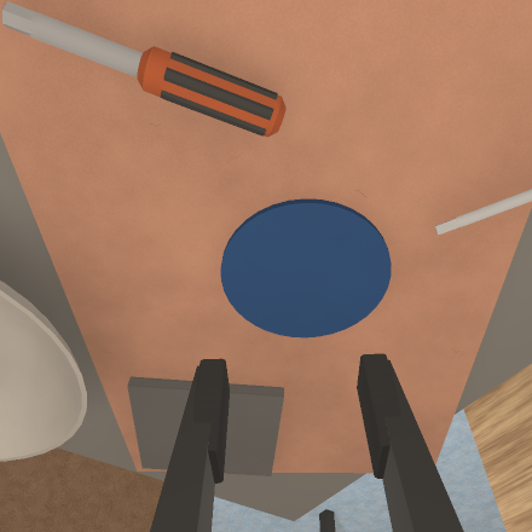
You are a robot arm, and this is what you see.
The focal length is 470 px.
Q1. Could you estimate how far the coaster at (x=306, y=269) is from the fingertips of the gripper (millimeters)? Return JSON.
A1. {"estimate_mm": 104}

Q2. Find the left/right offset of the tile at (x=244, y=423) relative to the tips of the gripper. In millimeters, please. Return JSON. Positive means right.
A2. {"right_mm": -25}

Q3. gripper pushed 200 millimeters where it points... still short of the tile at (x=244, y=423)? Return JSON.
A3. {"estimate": false}

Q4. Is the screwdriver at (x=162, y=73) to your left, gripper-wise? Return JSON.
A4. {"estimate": true}

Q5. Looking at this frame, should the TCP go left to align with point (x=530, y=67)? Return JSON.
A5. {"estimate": false}

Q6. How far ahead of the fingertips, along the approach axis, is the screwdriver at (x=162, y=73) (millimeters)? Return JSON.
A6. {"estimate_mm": 86}

